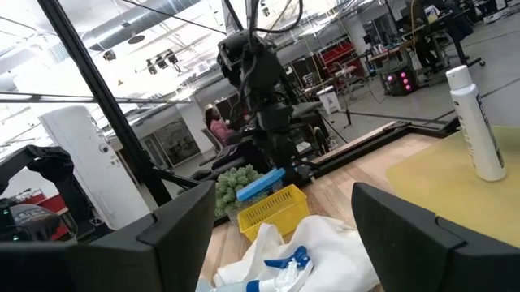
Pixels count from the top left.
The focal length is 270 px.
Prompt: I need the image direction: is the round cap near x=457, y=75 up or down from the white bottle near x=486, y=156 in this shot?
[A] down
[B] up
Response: [B]

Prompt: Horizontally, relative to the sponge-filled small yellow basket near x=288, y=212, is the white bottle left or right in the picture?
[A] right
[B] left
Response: [A]

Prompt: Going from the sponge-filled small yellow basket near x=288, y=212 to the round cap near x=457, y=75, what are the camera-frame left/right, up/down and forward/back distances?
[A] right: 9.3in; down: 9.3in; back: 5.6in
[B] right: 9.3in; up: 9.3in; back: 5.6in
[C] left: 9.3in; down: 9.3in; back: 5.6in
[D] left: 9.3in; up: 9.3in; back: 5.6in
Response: [B]

